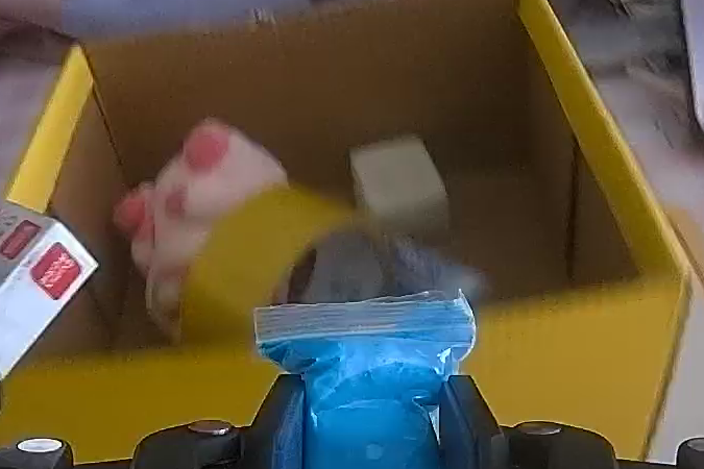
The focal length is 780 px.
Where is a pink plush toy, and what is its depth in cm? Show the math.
Pixel: (218, 171)
Endpoints: (144, 274), (242, 135)
Span in the image = √((242 − 144)² + (274 − 135)²) = 170 px
True span ≈ 7.9 cm
Distance = focal length × true span ÷ span in the image = 780 × 7.9 ÷ 170 = 36.2 cm
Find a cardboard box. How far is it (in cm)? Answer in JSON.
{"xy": [474, 68], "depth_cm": 40.4}
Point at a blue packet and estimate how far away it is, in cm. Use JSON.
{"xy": [374, 364], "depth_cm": 14.1}
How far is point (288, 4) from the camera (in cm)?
62.0
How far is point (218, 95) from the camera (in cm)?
40.6
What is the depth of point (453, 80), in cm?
40.9
